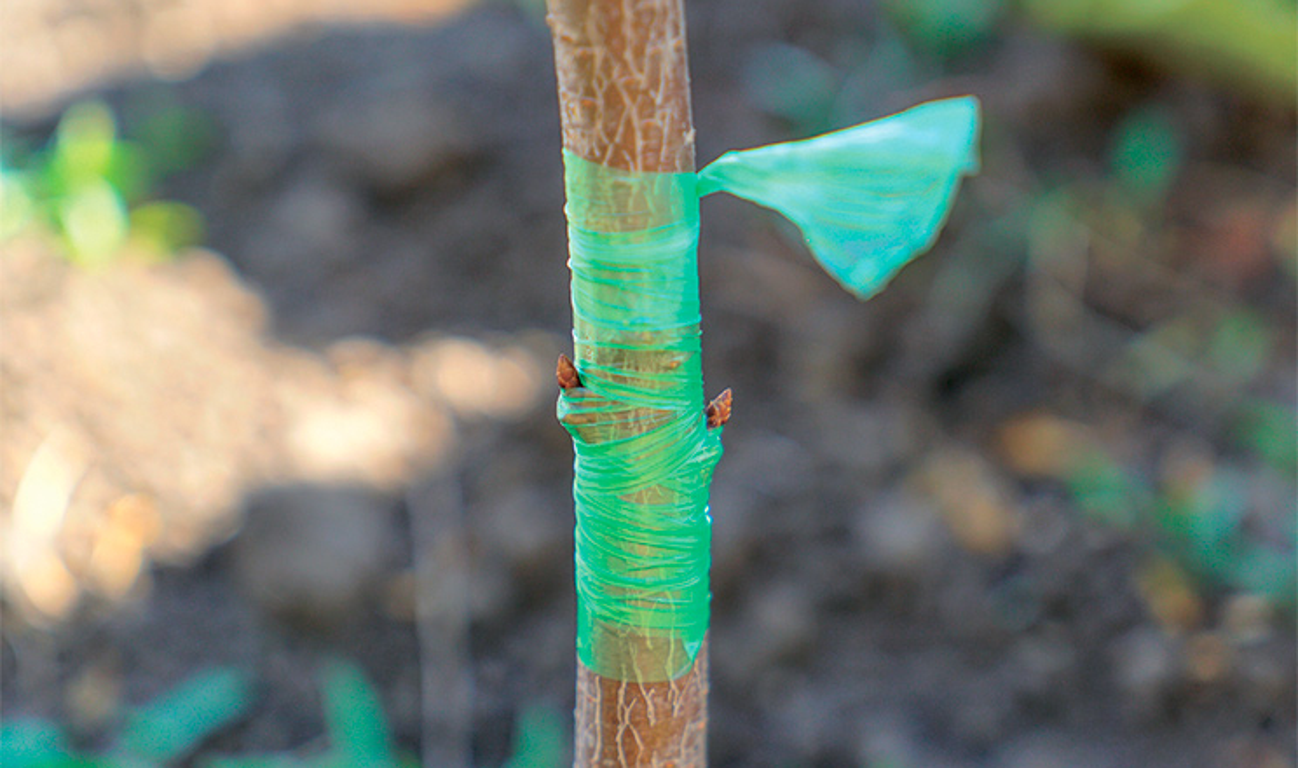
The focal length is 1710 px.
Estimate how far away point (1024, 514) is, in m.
0.478
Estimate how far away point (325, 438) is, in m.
0.486
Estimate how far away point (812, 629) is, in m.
0.443
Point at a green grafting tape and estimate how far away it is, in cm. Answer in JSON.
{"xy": [663, 370], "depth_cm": 24.7}
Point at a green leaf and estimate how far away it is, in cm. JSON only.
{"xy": [185, 716], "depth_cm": 40.9}
